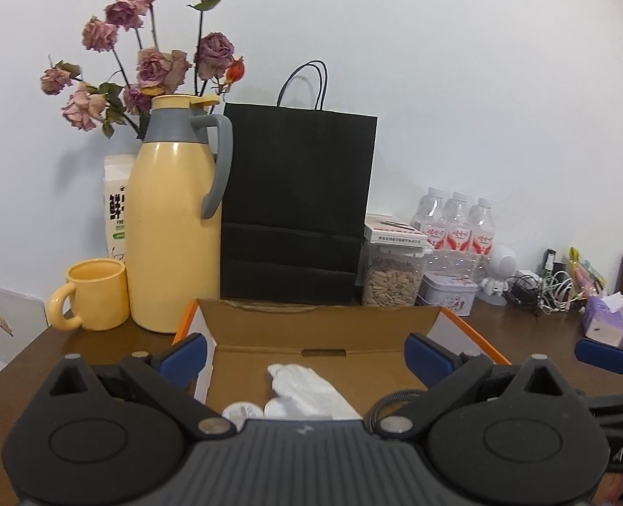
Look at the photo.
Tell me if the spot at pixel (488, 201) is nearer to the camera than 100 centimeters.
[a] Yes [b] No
[a]

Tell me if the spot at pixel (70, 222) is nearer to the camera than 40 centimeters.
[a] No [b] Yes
[a]

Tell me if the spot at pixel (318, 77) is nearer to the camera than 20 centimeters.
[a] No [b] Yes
[a]

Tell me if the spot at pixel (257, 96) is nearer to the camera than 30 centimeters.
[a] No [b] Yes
[a]

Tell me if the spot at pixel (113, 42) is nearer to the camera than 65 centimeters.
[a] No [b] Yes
[b]

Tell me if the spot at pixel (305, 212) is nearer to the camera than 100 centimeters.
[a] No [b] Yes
[b]

